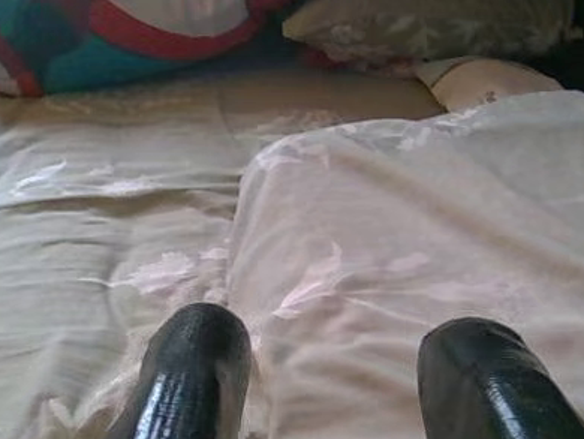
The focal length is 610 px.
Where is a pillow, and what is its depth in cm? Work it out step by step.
Position in the image: (384, 15)
Endpoints: (289, 16), (571, 16)
Apparent span = 571 − 289 = 282 px
Actual span ≈ 41.2 cm
Depth = focal length × actual span / apparent span = 610 × 41.2 / 282 = 89.1 cm
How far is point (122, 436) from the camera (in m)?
0.067
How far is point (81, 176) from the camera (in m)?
0.691
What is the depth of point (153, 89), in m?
0.853
